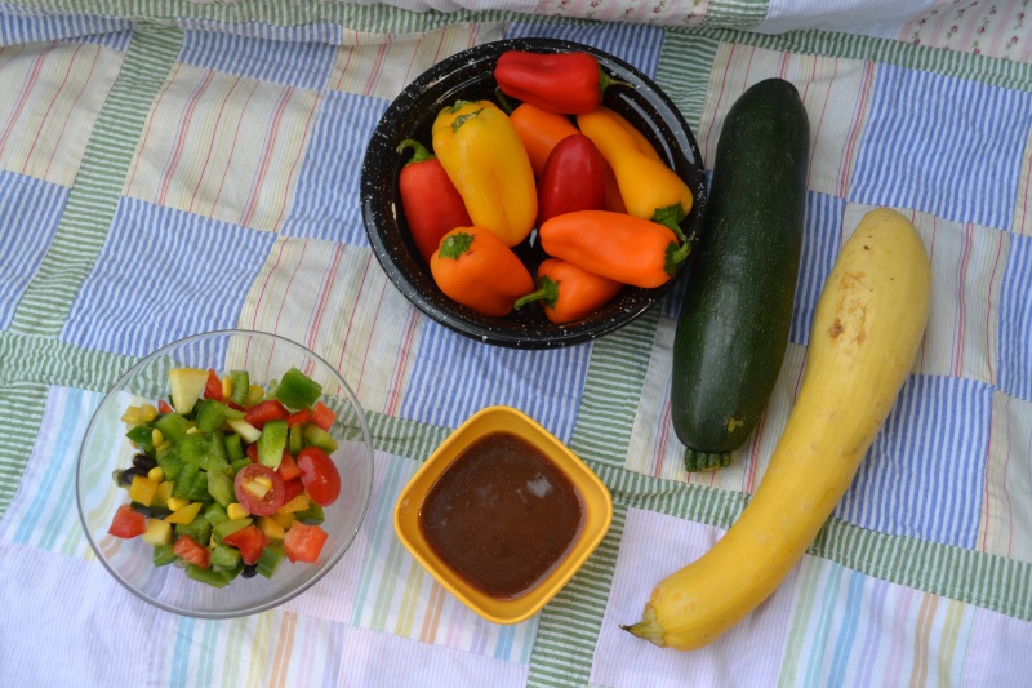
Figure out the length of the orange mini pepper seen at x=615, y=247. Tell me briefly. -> Best guess, 3.0 inches.
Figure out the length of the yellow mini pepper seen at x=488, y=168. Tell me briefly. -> Best guess, 3.1 inches.
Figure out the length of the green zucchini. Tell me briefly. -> Best guess, 8.3 inches.
